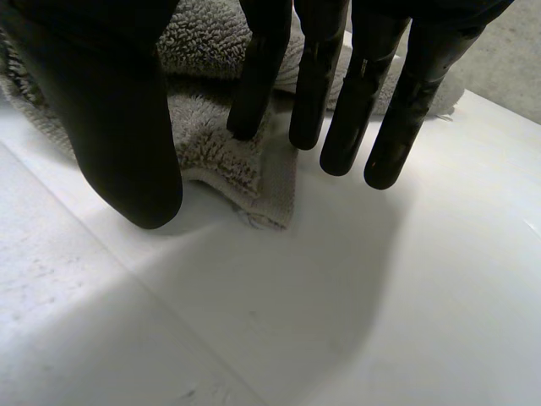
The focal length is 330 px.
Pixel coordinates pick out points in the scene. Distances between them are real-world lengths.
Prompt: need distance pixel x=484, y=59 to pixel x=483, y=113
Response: 11.3 cm

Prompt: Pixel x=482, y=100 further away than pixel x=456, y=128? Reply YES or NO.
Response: YES

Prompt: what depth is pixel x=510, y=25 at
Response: 43.5 cm

